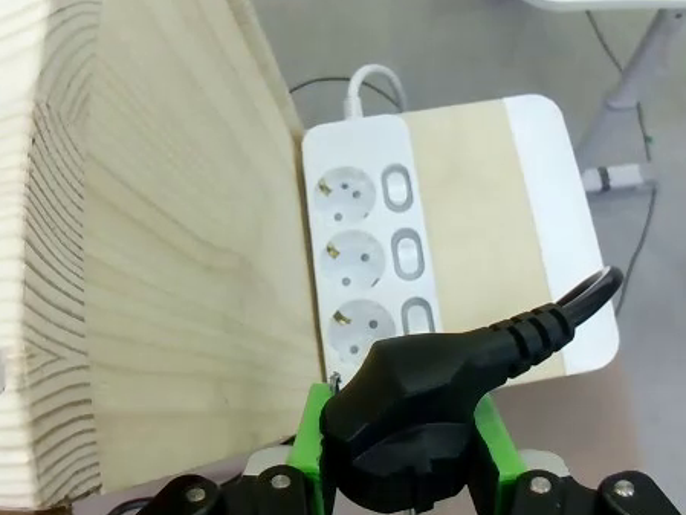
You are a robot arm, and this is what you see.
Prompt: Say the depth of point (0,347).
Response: 6.6 cm

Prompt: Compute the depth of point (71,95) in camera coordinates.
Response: 8.8 cm

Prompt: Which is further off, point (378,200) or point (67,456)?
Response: Point (378,200)

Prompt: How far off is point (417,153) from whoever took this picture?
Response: 37.3 cm

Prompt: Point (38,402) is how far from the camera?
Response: 6.8 cm

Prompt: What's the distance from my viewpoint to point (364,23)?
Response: 152.5 cm

